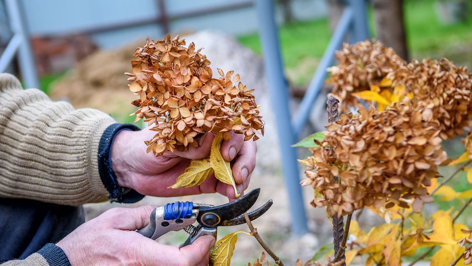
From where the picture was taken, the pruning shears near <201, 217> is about 67.9 cm away.
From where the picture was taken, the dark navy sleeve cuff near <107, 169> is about 81.8 cm away.
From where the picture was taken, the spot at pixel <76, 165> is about 80.7 cm away.
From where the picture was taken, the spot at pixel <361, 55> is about 82.7 cm away.
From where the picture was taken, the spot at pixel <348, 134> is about 56.4 cm away.
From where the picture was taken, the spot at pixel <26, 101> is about 82.4 cm away.
